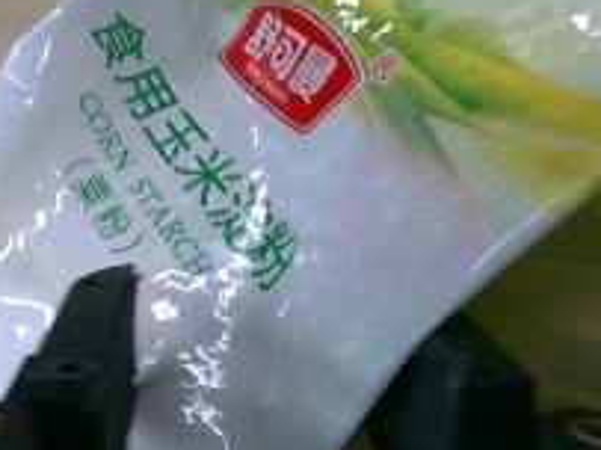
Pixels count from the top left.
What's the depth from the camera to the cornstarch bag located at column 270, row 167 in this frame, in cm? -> 12.3
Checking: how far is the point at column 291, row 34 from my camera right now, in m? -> 0.132
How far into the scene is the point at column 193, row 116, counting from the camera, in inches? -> 5.2
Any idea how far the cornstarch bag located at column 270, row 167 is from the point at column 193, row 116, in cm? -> 2.1
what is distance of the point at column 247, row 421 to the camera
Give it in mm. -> 89
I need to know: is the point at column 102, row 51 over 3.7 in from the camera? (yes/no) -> Yes.
